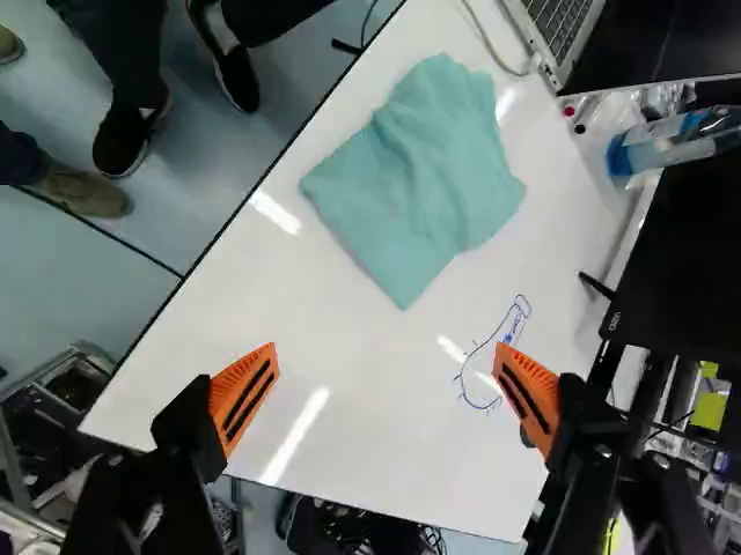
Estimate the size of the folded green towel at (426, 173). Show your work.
Physical size ~ 18.4 cm
Opposite edges: (371, 115), (488, 239)
Size in the image = sqrt((488 - 371)**2 + (239 - 115)**2) = 170 px
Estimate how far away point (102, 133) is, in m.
0.67
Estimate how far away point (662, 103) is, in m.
0.52
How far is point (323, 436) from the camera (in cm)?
25.4
